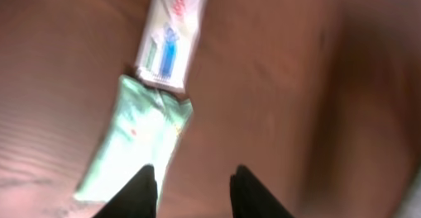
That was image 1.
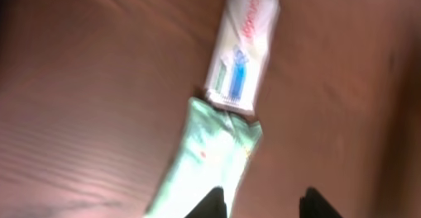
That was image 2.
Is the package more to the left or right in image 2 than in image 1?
right

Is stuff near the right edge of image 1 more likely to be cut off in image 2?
yes

